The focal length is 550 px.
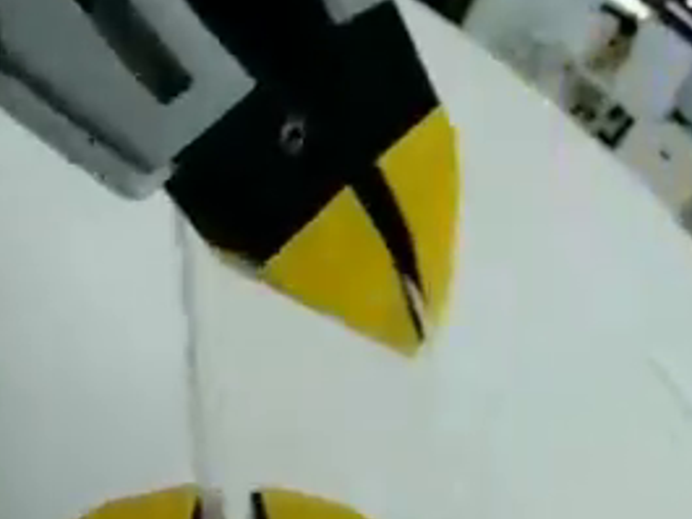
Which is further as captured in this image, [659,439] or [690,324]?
[690,324]

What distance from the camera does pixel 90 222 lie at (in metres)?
0.295

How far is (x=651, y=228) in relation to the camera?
855 mm

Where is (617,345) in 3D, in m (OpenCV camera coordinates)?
(0.268, 0.085, 0.490)

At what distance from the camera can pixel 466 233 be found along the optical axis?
498 millimetres

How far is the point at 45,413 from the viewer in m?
0.204

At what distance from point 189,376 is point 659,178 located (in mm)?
2374

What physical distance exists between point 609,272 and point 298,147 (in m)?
0.607

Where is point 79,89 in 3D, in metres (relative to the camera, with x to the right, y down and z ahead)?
(-0.038, -0.025, 0.071)

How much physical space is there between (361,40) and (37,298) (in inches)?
8.61

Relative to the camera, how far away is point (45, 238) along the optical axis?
0.884 ft

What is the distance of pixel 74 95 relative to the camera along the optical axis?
0.232 ft

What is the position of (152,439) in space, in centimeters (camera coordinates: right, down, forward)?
(-8.1, 8.1, 22.3)

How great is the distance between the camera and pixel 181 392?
247mm

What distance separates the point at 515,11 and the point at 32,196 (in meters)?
2.838

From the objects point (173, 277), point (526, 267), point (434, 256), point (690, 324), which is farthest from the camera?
point (690, 324)

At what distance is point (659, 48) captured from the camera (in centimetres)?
211.4

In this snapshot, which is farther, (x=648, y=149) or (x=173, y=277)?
(x=648, y=149)

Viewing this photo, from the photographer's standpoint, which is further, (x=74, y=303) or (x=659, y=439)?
(x=659, y=439)

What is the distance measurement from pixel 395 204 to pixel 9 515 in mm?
182

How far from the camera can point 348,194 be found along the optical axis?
0.331ft

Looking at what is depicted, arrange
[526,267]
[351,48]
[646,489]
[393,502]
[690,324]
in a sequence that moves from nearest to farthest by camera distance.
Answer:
[351,48] → [393,502] → [646,489] → [526,267] → [690,324]

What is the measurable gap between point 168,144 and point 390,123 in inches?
1.75
